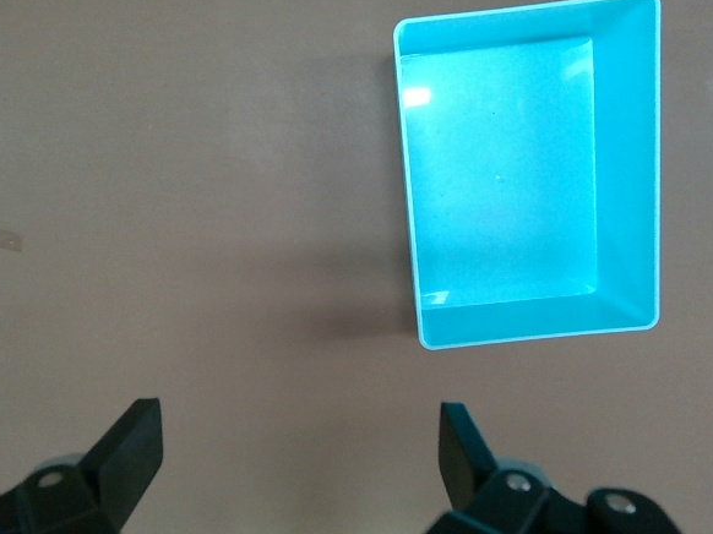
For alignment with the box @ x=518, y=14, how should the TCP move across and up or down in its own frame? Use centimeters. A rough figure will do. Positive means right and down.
18, -24
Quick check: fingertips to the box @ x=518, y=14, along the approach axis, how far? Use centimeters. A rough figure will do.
31
